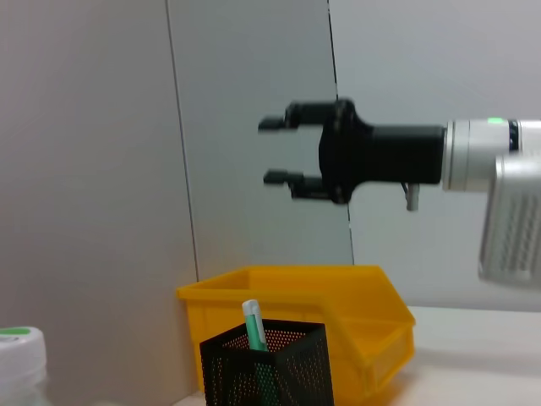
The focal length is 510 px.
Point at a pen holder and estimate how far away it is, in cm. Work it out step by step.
Location: (288, 375)
Edges: (202, 362), (329, 362)
Span in pixels = 329 - 202 = 127 px
Physical span ~ 9.7 cm
Distance = focal length * physical span / span in pixels = 510 * 9.7 / 127 = 39.0 cm
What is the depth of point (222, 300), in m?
0.532
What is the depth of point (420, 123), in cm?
84.2
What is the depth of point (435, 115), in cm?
82.9
